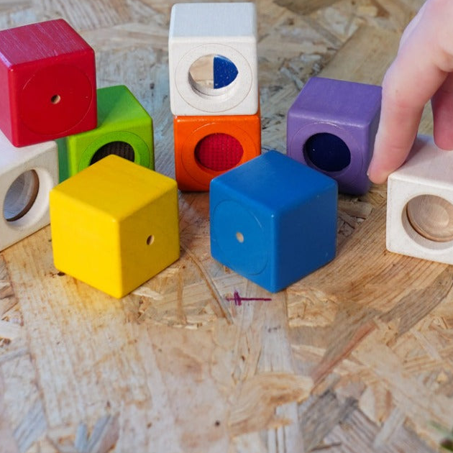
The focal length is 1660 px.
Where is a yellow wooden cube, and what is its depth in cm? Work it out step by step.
Pixel: (115, 224)
Opposite edges: (70, 274), (160, 174)
Size in the image = √((160 - 70)² + (274 - 174)²) = 135 px
Actual size ≈ 6.0 cm
Depth = focal length × actual size / size in the image = 1660 × 6.0 / 135 = 73.8 cm
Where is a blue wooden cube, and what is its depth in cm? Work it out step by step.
Pixel: (273, 219)
Opposite edges: (209, 202), (335, 236)
Size in the image = √((335 - 209)² + (236 - 202)²) = 131 px
Actual size ≈ 5.9 cm
Depth = focal length × actual size / size in the image = 1660 × 5.9 / 131 = 74.8 cm
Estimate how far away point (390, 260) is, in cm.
76.7
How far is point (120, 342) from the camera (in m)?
0.723
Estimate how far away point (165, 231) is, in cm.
75.3
